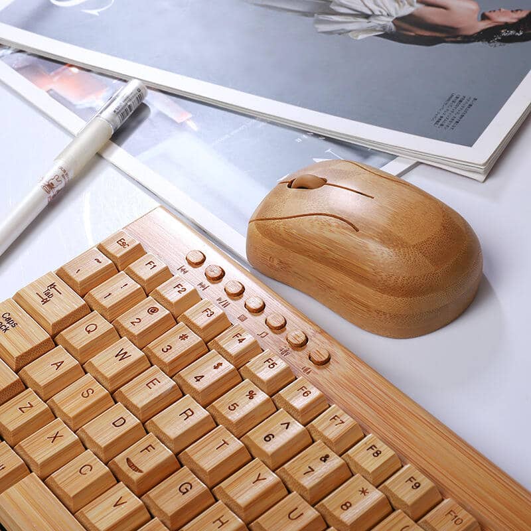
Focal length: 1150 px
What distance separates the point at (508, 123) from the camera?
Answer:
49.2 centimetres
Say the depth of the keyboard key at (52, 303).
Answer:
41.1 centimetres
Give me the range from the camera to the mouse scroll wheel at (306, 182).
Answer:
43.4 centimetres
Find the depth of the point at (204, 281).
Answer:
42.7 centimetres
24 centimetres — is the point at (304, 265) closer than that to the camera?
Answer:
no
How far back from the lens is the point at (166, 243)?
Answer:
43.7 centimetres
